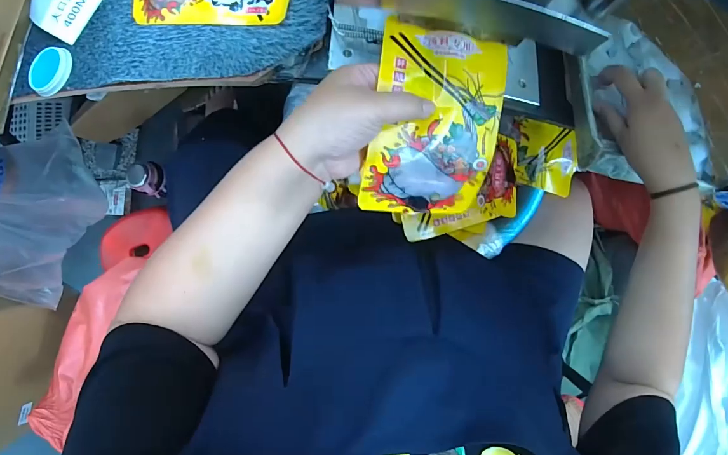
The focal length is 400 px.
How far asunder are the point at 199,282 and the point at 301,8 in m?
0.28

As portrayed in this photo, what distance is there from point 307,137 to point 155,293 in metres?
0.18

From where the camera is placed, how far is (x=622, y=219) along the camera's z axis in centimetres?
78.7

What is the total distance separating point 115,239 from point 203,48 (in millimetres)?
688

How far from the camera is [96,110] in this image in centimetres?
73.2

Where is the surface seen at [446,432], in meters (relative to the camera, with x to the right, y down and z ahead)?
(0.063, 0.141, 0.246)

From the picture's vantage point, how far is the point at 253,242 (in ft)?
1.00

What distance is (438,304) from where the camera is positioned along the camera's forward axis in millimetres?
371

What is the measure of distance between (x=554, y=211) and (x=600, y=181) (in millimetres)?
419

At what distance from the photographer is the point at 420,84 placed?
31.8cm

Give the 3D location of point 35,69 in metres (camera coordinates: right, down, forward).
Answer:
(-0.378, -0.204, 0.319)

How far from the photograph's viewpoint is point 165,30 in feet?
1.14

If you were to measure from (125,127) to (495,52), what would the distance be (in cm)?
93.9

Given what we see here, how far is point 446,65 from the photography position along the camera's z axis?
0.32 meters

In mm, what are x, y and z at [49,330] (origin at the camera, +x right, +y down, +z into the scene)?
(-929, 295, 866)

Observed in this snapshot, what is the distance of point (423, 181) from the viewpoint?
1.122 ft

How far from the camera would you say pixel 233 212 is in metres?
0.28
